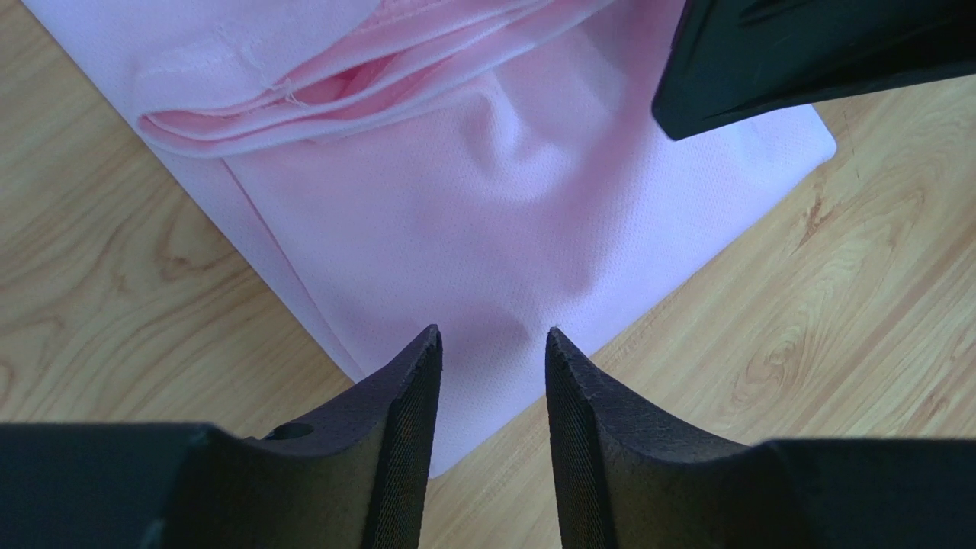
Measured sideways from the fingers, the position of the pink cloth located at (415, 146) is 2.5 centimetres to the left.
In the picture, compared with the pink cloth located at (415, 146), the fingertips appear lower.
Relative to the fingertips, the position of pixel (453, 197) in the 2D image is higher.
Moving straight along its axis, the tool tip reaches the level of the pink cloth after 5.3 centimetres.
